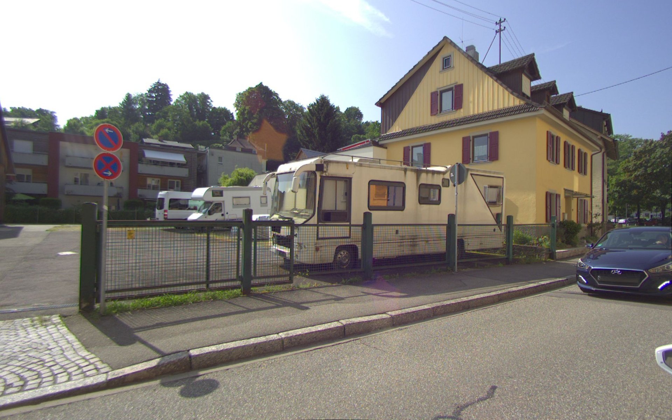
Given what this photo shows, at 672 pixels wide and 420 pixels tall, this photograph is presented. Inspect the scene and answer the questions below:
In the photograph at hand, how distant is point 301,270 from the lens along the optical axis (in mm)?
9379

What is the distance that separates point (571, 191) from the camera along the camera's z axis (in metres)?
18.6

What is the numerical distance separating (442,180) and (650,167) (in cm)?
5502

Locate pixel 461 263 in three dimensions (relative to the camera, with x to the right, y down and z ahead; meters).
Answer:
(3.96, 1.57, 11.14)

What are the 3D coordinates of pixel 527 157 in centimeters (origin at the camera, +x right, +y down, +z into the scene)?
(820, -230, 1499)

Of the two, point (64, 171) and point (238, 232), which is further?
point (64, 171)

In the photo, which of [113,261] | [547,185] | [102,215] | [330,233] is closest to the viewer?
[330,233]

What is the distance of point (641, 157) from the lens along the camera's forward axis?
5036 cm

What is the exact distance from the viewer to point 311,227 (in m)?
8.68

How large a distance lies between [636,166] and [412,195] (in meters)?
57.5

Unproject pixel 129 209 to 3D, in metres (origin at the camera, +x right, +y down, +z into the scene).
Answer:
(-23.71, -0.32, 39.03)

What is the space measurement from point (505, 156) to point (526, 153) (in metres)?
0.89

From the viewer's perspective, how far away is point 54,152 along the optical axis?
3802 cm

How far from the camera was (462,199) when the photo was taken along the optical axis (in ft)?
39.2

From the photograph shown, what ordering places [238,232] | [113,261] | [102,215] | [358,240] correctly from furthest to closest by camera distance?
[102,215] > [113,261] > [358,240] > [238,232]

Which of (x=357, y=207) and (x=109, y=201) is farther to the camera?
(x=109, y=201)

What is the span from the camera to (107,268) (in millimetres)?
8823

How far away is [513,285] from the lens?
780 centimetres

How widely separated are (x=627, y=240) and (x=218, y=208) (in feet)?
70.1

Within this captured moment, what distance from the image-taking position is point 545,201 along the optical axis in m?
15.7

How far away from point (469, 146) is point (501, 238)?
215 inches

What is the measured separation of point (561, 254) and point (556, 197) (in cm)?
456

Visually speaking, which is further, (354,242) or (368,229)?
(354,242)
